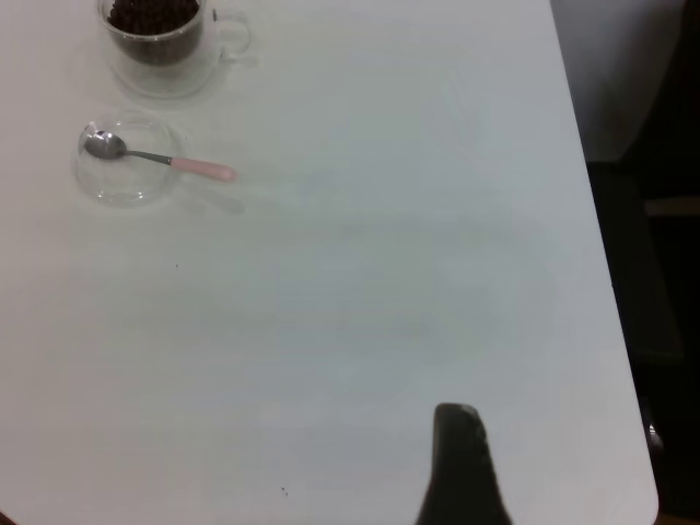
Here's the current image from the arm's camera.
Question: the spot at pixel (63, 23) or the spot at pixel (138, 273) nearer to camera
Answer: spot at pixel (138, 273)

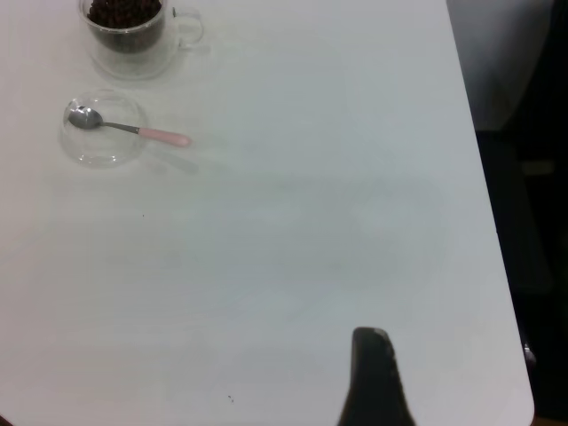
Question: the spot at pixel (539, 39) or the spot at pixel (206, 394) nearer to camera
Answer: spot at pixel (206, 394)

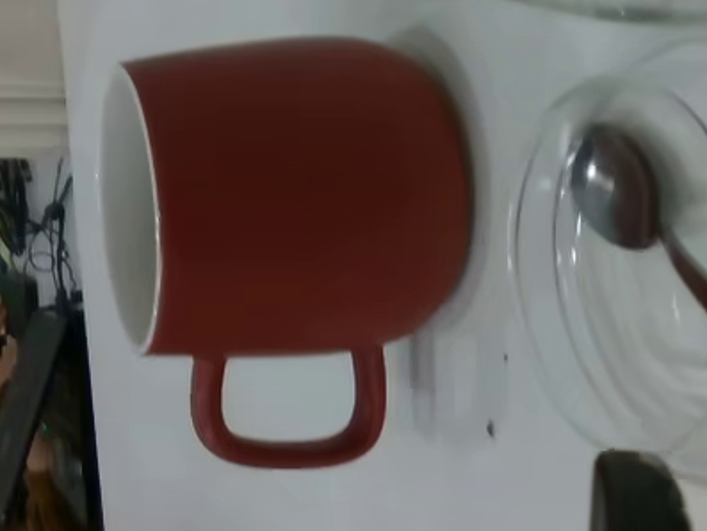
Question: the spot at pixel (656, 373) or the spot at pixel (414, 261) nearer to camera
Answer: spot at pixel (656, 373)

